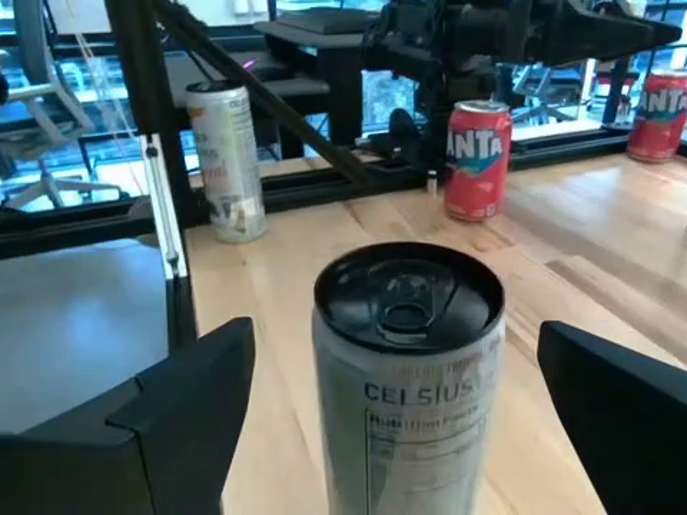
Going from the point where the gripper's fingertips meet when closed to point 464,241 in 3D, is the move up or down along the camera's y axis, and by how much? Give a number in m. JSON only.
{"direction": "up", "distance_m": 0.036}

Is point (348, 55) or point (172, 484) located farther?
point (348, 55)

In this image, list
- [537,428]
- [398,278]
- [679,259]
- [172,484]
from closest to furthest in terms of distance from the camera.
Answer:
1. [172,484]
2. [398,278]
3. [537,428]
4. [679,259]

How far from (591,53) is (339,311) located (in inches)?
14.98

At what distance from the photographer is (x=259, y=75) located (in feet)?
3.173

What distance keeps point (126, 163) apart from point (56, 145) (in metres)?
0.771

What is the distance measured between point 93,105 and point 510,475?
3.246m

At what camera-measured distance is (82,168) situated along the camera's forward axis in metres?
2.942

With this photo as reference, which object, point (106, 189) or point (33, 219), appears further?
point (106, 189)

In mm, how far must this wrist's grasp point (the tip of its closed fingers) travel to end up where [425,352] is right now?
6

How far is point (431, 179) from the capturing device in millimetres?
597

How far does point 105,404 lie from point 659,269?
1.586 ft

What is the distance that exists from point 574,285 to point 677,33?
0.238 metres

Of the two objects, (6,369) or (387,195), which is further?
(387,195)

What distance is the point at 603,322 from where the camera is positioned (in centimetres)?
35.8

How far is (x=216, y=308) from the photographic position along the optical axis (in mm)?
400

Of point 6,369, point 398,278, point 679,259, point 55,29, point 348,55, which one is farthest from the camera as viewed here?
point 55,29

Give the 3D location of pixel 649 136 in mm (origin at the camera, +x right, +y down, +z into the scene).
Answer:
(446, -177, 650)

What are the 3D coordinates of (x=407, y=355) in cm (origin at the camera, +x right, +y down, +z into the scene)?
(1.5, 2.4, 11.1)

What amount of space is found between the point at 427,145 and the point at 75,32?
115.22 inches

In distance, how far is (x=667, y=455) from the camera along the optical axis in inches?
2.62

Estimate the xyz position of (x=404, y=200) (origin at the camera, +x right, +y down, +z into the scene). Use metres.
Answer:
(0.078, -0.072, 0.585)

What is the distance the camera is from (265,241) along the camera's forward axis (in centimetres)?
50.4

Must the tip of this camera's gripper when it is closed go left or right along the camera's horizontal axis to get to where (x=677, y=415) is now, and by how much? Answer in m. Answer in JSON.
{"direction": "right", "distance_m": 0.033}

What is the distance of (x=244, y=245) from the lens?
1.639 feet

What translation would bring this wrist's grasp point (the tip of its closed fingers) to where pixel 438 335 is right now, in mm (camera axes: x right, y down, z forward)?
(8, 1, 5)

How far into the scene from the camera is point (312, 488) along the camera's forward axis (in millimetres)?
250
